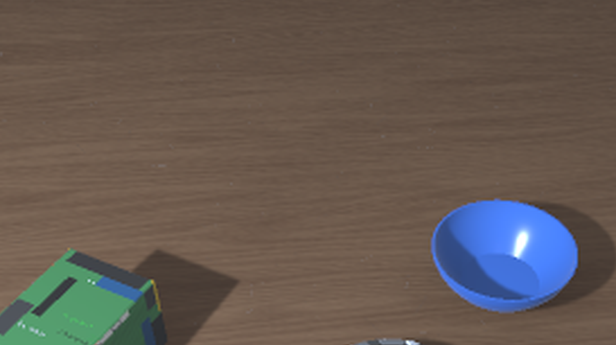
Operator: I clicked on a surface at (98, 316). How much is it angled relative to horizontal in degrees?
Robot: Roughly 1 deg
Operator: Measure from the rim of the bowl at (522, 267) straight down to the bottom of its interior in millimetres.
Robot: Roughly 29 mm
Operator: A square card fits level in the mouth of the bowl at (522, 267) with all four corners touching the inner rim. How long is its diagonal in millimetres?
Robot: Roughly 86 mm
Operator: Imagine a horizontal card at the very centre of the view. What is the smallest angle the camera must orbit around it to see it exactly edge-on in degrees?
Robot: Roughly 39 deg
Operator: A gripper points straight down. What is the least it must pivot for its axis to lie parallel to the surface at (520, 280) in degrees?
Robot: Roughly 90 deg
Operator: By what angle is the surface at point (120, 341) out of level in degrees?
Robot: Roughly 90 deg
